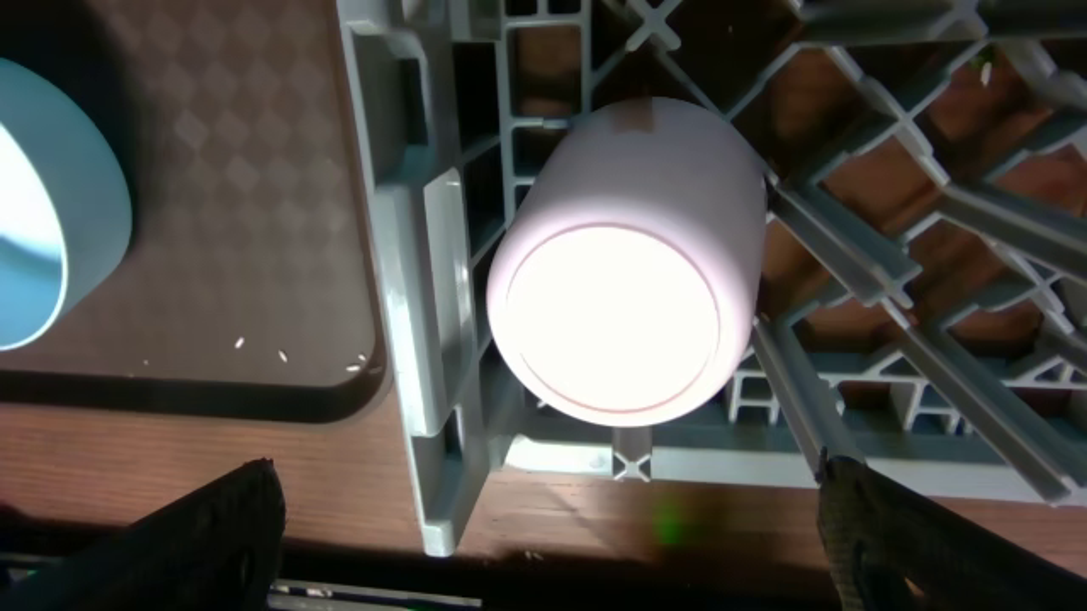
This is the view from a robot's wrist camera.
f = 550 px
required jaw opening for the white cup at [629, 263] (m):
0.053
